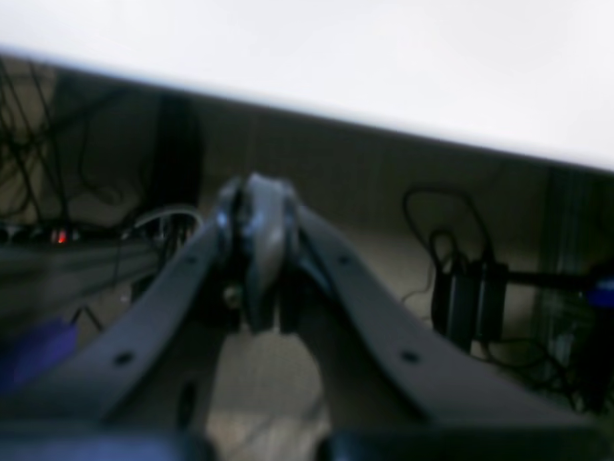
> does the camera sit more than 30 millimetres from point 370,308
Answer yes or no.
yes
> Please tell me the depth of point 283,18 as seen from the camera. Give it in millimeters. Leave out the unit.
171
> Going by depth from the camera, is point 364,361 the nearer one relative to point 228,381? Answer yes or no.
yes
> What depth would a depth sensor at the camera report for point 119,154? Give it in millimeters. Leave out the unit.
781
> Along the camera's optical axis, how much farther is point 411,212 than point 477,74? Give it in millimeters. Leave out the unit.
744
> Measure the straight-line distance from point 411,212 to point 370,308. Give it in millimeters. Leave out the unit.
901
